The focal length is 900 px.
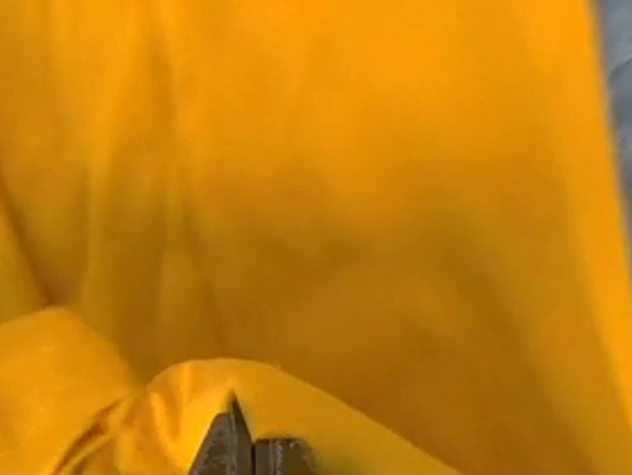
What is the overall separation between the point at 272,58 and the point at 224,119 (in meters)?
0.019

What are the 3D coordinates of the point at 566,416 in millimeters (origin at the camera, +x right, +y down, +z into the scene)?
(58, 41, 206)

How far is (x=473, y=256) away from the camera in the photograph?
8.05 inches

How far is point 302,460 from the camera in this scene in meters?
0.119

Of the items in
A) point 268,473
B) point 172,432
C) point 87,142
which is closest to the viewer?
point 268,473

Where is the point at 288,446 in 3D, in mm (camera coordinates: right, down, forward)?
(-4, 30, 124)

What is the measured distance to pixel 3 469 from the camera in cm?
16.6

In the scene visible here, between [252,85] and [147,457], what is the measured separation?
0.294ft

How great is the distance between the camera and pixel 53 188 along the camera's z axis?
9.17 inches

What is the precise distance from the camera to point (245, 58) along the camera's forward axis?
0.210 m

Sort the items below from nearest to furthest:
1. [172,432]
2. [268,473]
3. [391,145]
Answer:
[268,473], [172,432], [391,145]

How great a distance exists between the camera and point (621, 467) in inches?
8.01

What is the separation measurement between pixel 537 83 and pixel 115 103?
0.332 ft

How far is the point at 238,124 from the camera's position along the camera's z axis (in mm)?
213

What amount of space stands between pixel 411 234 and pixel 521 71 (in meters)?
0.043

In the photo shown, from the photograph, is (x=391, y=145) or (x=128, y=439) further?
(x=391, y=145)

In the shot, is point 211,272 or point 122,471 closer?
point 122,471

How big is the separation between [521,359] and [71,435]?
10.2 cm

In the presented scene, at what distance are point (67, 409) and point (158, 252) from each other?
0.060 m

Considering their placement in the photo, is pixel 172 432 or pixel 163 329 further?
pixel 163 329

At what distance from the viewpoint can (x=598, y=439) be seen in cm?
20.4

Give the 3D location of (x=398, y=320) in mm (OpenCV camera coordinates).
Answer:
(19, 20, 214)

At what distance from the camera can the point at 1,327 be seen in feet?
0.629
